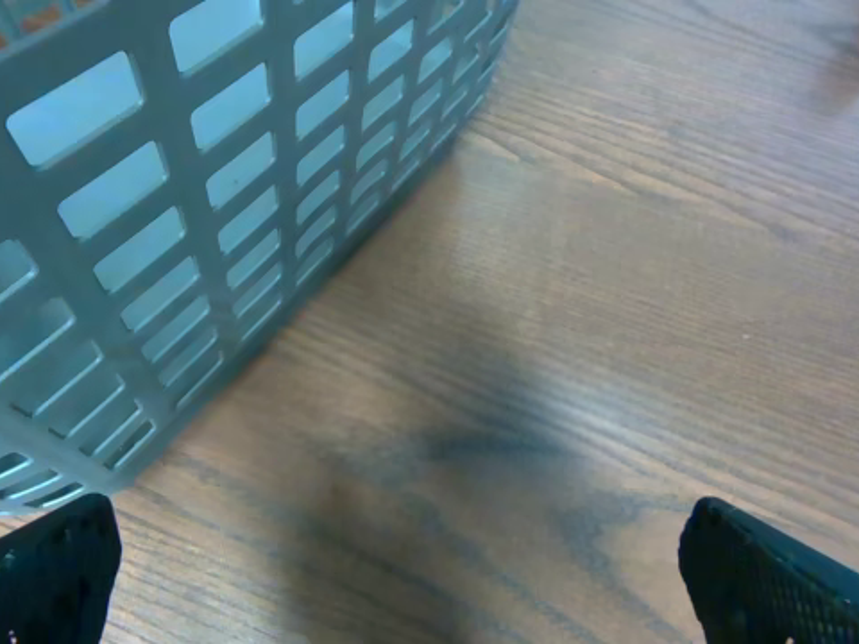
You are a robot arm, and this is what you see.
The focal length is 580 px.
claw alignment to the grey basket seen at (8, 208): Left 2.8 inches; up 1.7 inches
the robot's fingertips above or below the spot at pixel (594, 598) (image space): Above
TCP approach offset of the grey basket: 1.4 inches
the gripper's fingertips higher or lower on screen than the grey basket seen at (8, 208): Lower
